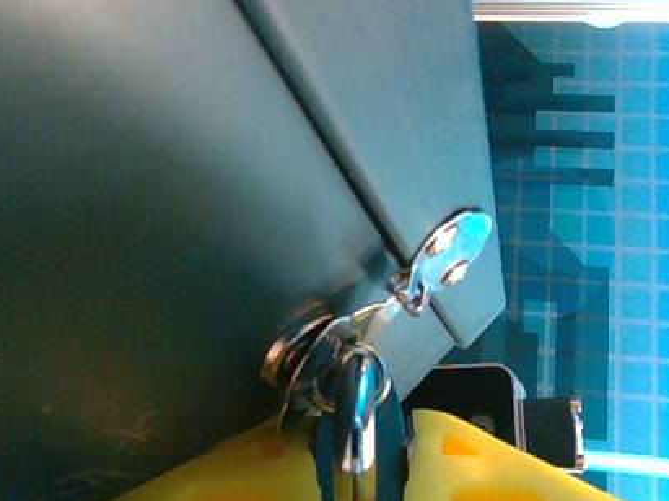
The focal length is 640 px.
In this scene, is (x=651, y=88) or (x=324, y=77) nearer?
(x=324, y=77)

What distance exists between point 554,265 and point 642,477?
22.4 centimetres

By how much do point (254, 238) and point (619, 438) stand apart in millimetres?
661

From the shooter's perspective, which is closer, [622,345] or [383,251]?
[383,251]

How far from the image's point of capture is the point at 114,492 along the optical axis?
0.238 ft

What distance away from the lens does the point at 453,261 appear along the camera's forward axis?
10.9cm

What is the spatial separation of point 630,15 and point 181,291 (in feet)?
2.577

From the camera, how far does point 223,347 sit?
2.87 inches

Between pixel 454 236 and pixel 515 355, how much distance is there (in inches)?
23.66

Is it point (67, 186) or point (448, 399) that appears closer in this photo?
point (67, 186)

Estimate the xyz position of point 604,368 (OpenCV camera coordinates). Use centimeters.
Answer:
(27.8, 12.1, 64.6)

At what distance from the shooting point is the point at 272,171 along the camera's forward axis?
65 mm

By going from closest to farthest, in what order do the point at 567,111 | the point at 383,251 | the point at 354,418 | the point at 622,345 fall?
the point at 354,418
the point at 383,251
the point at 622,345
the point at 567,111

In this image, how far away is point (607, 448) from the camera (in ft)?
2.066

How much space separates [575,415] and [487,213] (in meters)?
0.133

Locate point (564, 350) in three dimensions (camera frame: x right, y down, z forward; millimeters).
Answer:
(240, 104, 659)

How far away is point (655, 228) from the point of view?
2.173 feet

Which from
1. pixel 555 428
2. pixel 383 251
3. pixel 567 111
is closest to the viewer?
pixel 383 251

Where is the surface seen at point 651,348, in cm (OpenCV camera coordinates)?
(32.4, 10.0, 63.9)

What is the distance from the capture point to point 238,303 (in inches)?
2.79

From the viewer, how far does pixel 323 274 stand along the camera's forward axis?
8.2 centimetres

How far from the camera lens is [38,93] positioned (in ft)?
0.137

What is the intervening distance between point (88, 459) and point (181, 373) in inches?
0.48
